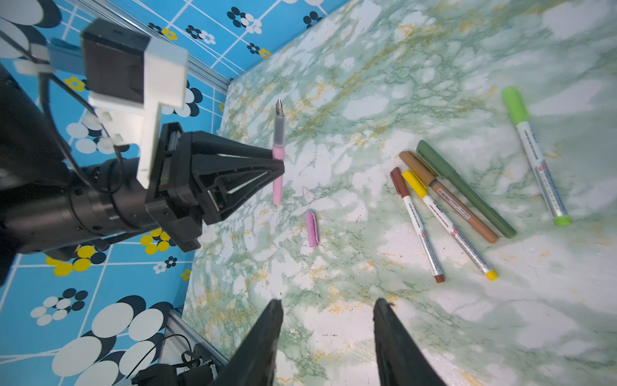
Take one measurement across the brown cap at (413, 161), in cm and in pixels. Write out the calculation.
Physical size ≈ 5.3 cm
Opposite edges: (403, 151), (432, 180)
Apparent size = √((432 − 403)² + (180 − 151)²) = 41 px
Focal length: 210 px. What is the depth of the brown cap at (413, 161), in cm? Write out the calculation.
Distance = focal length × physical size ÷ apparent size = 210 × 5.3 ÷ 41 = 27.1 cm
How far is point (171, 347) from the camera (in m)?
0.606
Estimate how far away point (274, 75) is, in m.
0.573
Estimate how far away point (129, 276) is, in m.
0.592
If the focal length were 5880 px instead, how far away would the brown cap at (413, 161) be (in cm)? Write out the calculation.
Distance = focal length × physical size ÷ apparent size = 5880 × 5.3 ÷ 41 = 760.1 cm
